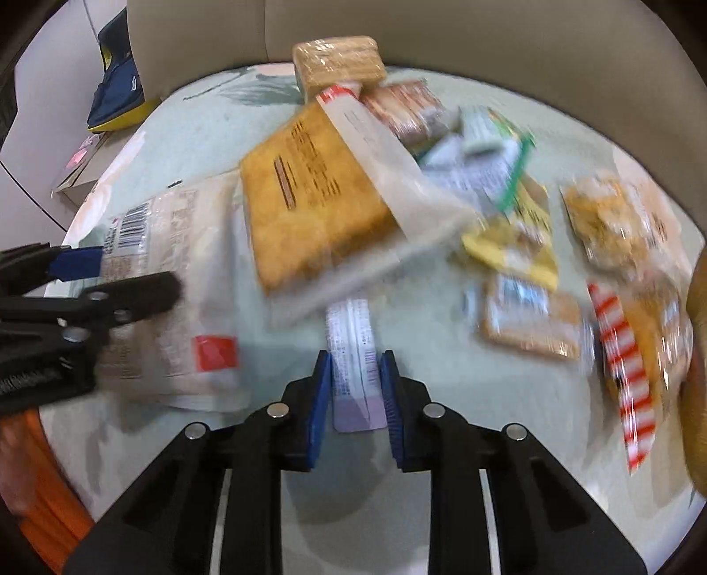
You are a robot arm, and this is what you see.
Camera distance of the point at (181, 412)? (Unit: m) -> Roughly 0.103 metres
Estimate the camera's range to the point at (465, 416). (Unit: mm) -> Roughly 103 millimetres
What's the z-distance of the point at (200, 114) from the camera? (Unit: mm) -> Roughly 181 millimetres
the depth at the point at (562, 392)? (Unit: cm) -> Roughly 10.2 centimetres
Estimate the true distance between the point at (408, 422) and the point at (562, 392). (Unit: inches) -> Roughly 3.7 inches
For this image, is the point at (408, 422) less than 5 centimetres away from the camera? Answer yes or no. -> No
